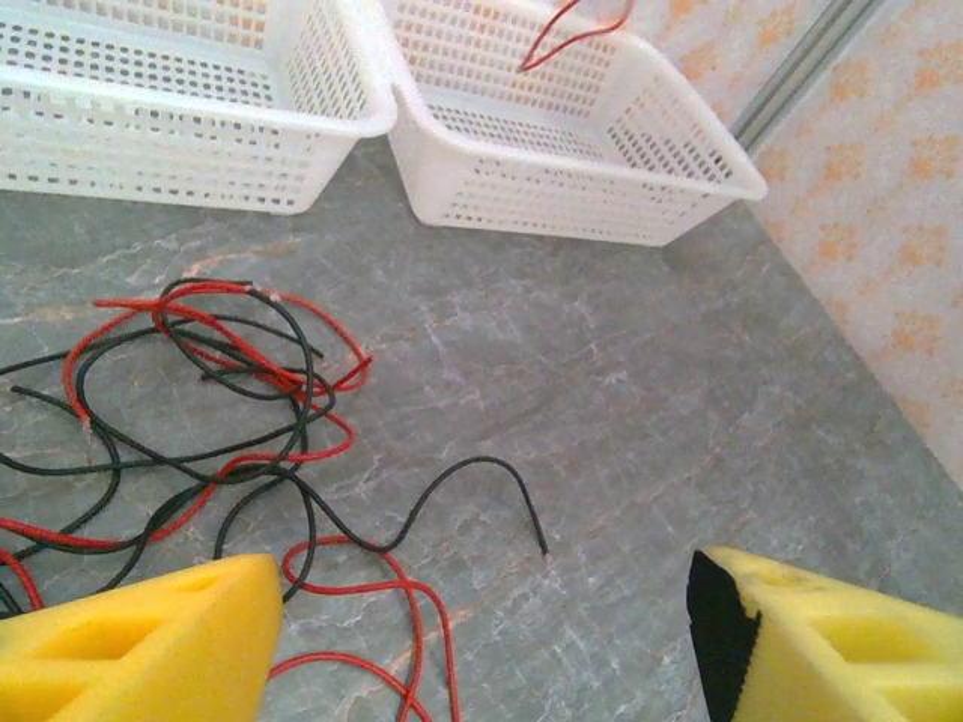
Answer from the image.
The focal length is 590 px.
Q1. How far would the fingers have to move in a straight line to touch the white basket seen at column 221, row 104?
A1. 0.304 m

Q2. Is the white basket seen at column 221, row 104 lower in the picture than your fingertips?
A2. no

